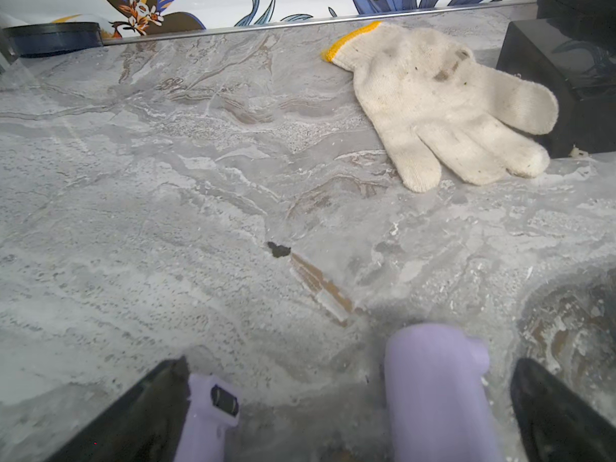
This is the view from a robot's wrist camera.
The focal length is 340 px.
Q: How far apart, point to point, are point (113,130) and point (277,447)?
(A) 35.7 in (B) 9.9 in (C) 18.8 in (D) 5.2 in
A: (B) 9.9 in
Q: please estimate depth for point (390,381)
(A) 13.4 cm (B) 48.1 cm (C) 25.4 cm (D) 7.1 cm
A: (A) 13.4 cm
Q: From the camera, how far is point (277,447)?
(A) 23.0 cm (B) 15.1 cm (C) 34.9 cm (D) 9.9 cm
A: (B) 15.1 cm
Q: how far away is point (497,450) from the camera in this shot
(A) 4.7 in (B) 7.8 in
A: (A) 4.7 in
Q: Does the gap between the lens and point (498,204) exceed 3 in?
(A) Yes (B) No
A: (A) Yes
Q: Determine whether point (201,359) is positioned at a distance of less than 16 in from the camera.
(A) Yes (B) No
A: (A) Yes
